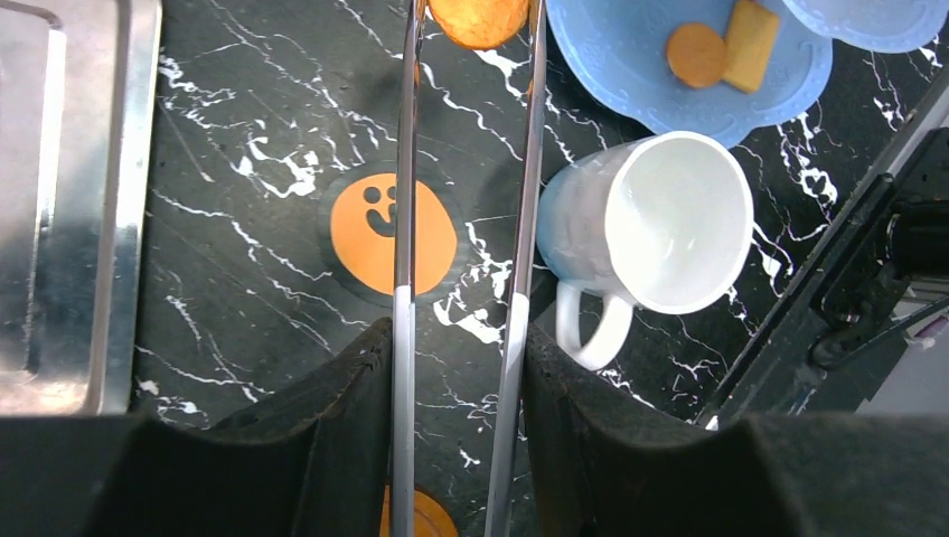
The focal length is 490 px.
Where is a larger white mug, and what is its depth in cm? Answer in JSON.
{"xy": [647, 212], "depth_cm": 29.7}
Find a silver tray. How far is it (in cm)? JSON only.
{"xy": [77, 44], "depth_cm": 22.7}
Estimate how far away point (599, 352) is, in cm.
23.8
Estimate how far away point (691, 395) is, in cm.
35.4
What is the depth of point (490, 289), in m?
0.301
